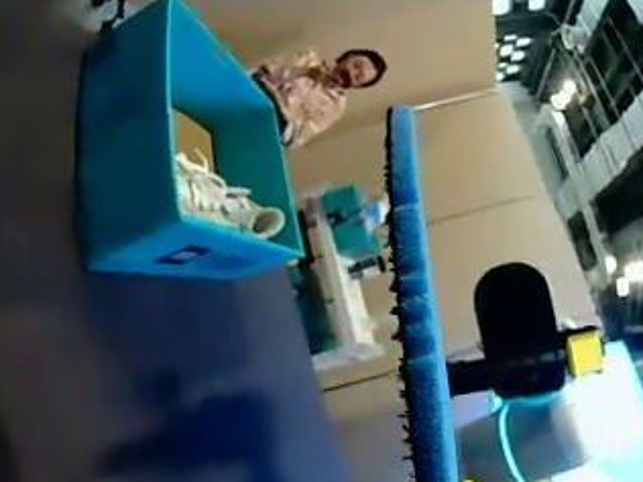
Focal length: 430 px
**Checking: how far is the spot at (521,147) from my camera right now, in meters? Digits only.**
2.487

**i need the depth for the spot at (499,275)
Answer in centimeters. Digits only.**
34.2

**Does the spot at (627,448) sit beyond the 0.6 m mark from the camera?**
yes

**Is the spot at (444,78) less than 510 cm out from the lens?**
yes

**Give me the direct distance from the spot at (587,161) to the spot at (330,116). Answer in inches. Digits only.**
221.7

